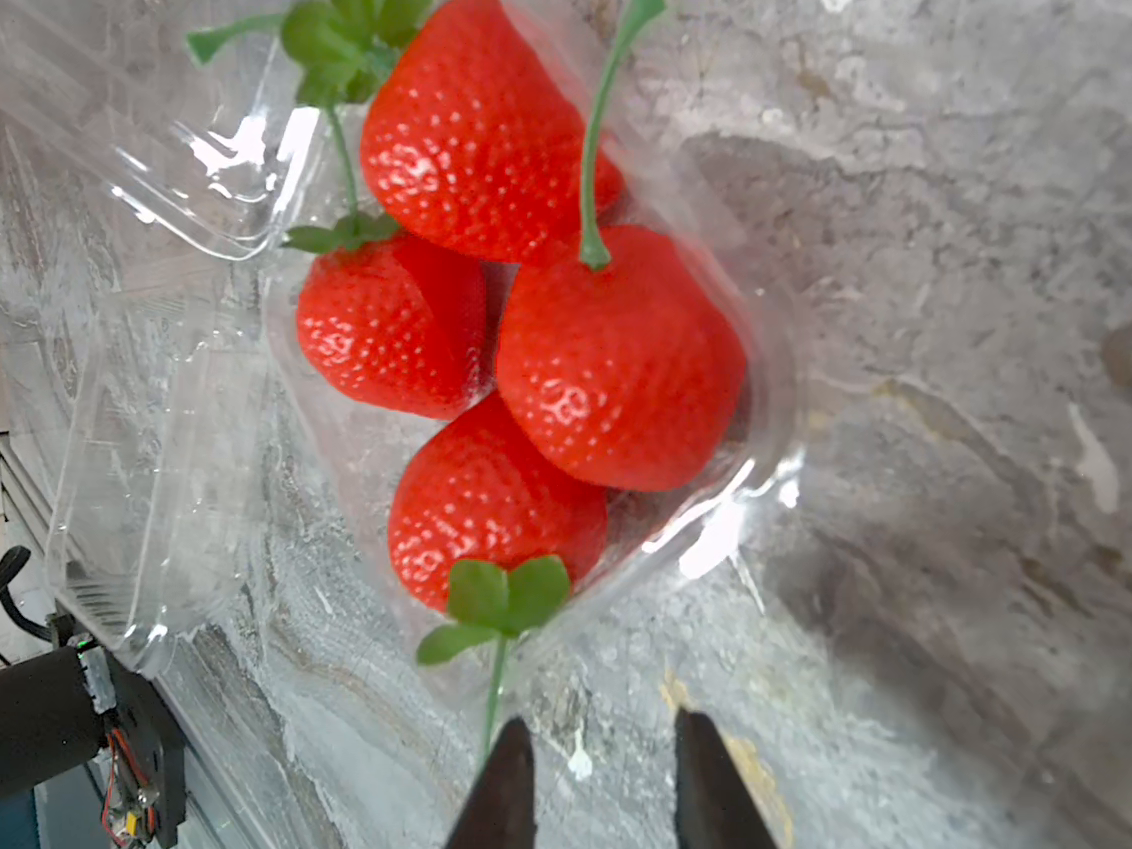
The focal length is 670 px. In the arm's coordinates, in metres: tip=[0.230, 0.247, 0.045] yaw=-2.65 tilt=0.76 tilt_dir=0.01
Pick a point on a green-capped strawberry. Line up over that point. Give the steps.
Green-capped strawberry: pixel (620, 350)
Spot straight below the gripper: (737, 654)
Gap right in the image ≈ -0.005 m
Gap up in the image ≈ 0.052 m
Image right, in the arm's axes = (cos(yaw), sin(yaw)) = (cos(-2.65), sin(-2.65)) = (-0.882, -0.472)
Image up, in the arm's axes = (-sin(yaw), cos(yaw)) = (0.472, -0.882)
Move = gap right · image right + gap up · image up = -0.005 · (-0.882, -0.472) + 0.052 · (0.472, -0.882) = (0.029, -0.044) m
Goal = tip + move = (0.230, 0.247) + (0.029, -0.044) = (0.259, 0.203) m
Distance to move = √(0.029² + (-0.044)²) = 0.053 m
Already lined up (within 0.02 m)? 0.053 ≥ 0.02, so no
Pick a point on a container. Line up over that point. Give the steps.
Container: pixel (680, 529)
Spot straight below the gripper: (737, 654)
Gap right in the image ≈ -0.012 m
Gap up in the image ≈ 0.019 m
Image right, in the arm's axes = (cos(yaw), sin(yaw)) = (cos(-2.65), sin(-2.65)) = (-0.882, -0.472)
Image up, in the arm's axes = (-sin(yaw), cos(yaw)) = (0.472, -0.882)
Move = gap right · image right + gap up · image up = -0.012 · (-0.882, -0.472) + 0.019 · (0.472, -0.882) = (0.020, -0.011) m
Goal = tip + move = (0.230, 0.247) + (0.020, -0.011) = (0.250, 0.236) m
Distance to move = √(0.020² + (-0.011)²) = 0.023 m
Already lined up (within 0.02 m)? 0.023 ≥ 0.02, so no
